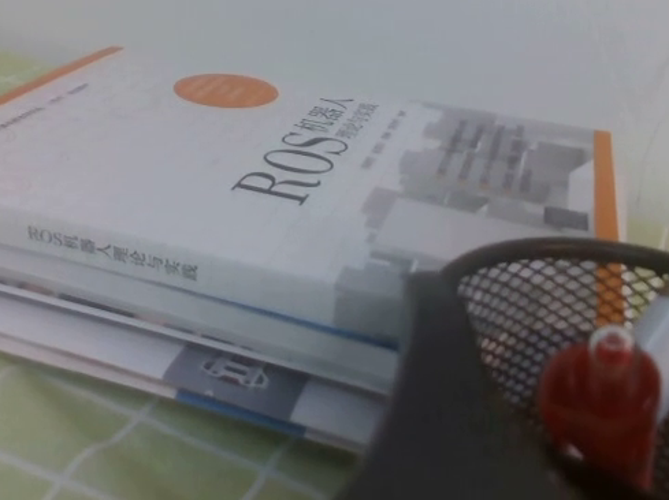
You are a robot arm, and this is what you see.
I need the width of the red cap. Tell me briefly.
Roughly 1.6 centimeters.
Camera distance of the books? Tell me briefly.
29.1 centimeters.
